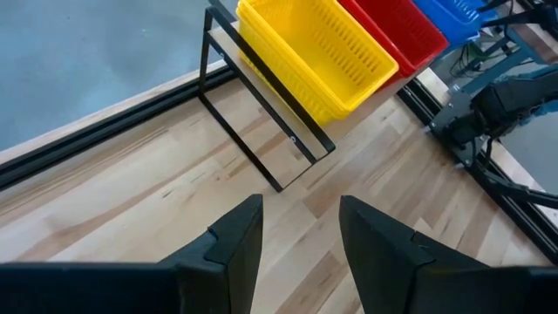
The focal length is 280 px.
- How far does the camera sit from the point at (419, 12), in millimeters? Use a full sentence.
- The distance between the lens and the point at (419, 12) is 404 mm.
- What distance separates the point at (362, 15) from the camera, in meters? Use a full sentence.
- The camera sees the point at (362, 15) at a depth of 0.368 m.
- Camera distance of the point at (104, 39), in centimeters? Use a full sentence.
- From where the picture was taken, the point at (104, 39) is about 133.8 cm away.
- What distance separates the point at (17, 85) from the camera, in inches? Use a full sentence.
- Relative to the camera, the point at (17, 85) sits at a depth of 44.3 in.
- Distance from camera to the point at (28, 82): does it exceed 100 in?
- No.
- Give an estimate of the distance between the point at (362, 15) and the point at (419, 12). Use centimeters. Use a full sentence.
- The direct distance between the point at (362, 15) and the point at (419, 12) works out to 10.3 cm.
